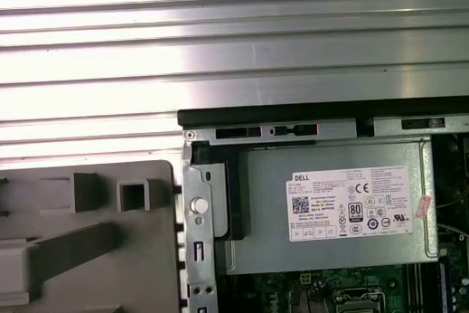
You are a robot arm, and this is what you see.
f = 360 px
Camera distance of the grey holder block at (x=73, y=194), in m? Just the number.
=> 0.33
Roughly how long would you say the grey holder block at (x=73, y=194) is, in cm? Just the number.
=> 6
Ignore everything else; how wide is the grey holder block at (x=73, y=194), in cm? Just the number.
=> 4
